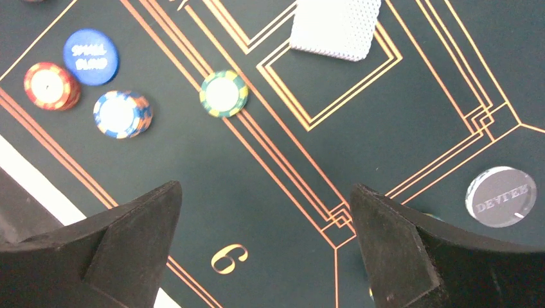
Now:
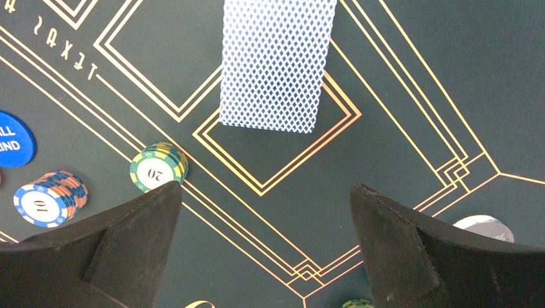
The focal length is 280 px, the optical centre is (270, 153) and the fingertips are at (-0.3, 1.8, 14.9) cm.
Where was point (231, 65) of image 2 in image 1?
out of view
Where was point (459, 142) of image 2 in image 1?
[484, 91]
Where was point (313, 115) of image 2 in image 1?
[366, 45]
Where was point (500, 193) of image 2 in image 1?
[522, 144]
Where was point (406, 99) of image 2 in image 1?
[440, 47]
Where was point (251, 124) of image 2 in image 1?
[316, 50]
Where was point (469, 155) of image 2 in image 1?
[493, 104]
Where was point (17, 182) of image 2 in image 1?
[96, 97]
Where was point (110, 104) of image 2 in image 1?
[191, 34]
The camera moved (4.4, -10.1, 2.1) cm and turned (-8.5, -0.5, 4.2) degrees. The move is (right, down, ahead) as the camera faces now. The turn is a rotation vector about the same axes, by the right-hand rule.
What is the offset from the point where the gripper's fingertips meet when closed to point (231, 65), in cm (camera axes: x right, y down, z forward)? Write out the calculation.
Same point in image 1: out of view, so can't triangulate
Estimated depth ~ 17.2 cm
Right of the camera = (x - centre x) * depth / focal length = (231 - 270) * 17.2 / 280 = -2.4 cm
Down from the camera = (y - centre y) * depth / focal length = (65 - 153) * 17.2 / 280 = -5.4 cm
Offset = (right, down, depth) - fingertips = (-2.4, -5.4, 17.2) - (-0.3, 1.8, 14.9) = (-2.1, -7.2, 2.3) cm
Between the fingers? no
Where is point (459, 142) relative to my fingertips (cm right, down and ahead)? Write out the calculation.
Same point in image 1: (484, 91)
Lens distortion: small
Without the rotation = (484, 91) rotated by (8.5, 0.5, -4.2) degrees = (492, 28)
Shift in y = 28 - 142 = -114 px
Pixels from centre = 28 - 153 = -125 px
Depth = (focal length * move down - pixels from centre * move ahead) / shift = (280 * (-10.1) - (-125) * 2.1) / (-114) = (-2828 - (-262.5)) / (-114) = -2565.5 / (-114) = 22.5 cm
Right of the camera ~ 15.4 cm
Down from the camera ~ -0.9 cm
Offset = (right, down, depth) - fingertips = (15.4, -0.9, 22.5) - (-0.3, 1.8, 14.9) = (15.7, -2.7, 7.6) cm
Between the fingers? no
